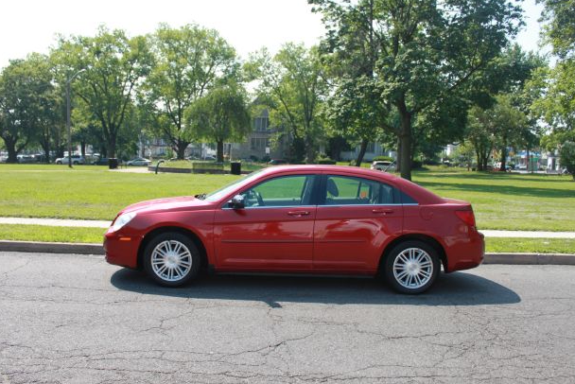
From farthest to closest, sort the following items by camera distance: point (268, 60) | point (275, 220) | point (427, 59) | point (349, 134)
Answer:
point (268, 60), point (349, 134), point (427, 59), point (275, 220)

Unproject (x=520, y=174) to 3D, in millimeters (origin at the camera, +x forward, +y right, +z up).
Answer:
(62436, 30286, 2271)

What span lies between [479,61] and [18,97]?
202 feet

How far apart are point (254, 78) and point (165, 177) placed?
3649cm

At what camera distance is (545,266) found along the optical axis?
8190 millimetres

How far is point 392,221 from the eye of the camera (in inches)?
234

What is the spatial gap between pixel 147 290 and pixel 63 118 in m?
72.7

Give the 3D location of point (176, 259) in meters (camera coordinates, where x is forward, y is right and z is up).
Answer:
(5.96, -1.39, -0.85)

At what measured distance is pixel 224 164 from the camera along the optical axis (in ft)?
136

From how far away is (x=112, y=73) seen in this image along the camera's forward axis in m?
64.8

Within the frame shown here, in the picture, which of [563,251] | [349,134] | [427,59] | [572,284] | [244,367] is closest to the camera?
[244,367]

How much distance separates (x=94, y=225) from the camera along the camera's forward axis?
33.7ft

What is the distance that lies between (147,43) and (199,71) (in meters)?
8.34

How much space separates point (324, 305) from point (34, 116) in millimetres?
73112

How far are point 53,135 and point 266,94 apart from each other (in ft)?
125

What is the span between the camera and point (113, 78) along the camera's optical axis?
214 ft

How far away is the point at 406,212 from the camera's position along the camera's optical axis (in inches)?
236

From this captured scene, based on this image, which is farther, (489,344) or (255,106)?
(255,106)

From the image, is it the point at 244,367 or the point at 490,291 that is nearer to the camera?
the point at 244,367

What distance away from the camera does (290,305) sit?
5.50 metres

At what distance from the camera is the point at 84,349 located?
401 centimetres

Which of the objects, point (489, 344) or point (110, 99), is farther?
point (110, 99)

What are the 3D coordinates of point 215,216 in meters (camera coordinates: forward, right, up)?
(5.88, -0.89, -0.30)
